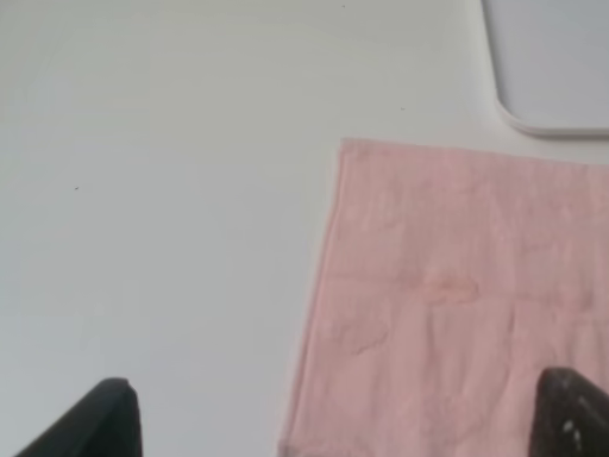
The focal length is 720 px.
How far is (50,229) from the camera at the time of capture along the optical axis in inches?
18.47

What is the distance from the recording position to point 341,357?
16.13 inches

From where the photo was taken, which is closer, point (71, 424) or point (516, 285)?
point (71, 424)

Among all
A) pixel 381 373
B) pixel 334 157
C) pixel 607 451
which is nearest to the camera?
pixel 607 451

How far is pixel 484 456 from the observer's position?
374 millimetres

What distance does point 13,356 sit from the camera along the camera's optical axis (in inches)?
16.25

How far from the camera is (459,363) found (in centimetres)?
40.7

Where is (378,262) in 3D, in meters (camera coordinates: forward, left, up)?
(0.450, -0.046, -0.021)

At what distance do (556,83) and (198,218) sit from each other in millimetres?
289

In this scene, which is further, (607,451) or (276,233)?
(276,233)

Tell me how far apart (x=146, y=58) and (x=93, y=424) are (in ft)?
1.71

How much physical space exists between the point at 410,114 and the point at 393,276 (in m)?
0.15

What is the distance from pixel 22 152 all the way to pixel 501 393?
35.6 centimetres

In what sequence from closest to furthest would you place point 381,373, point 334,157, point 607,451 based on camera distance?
1. point 607,451
2. point 381,373
3. point 334,157

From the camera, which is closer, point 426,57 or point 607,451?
point 607,451

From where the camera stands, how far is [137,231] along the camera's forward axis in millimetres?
467

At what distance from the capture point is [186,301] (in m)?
0.43

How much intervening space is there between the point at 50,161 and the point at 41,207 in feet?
0.14

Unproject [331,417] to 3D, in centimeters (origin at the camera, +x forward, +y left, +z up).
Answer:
(38.8, -1.4, -10.0)

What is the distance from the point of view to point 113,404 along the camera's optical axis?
0.10 metres

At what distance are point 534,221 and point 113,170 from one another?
28.4cm

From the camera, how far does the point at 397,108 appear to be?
1.763ft

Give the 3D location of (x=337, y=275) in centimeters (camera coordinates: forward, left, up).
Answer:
(44.4, -2.0, -2.9)
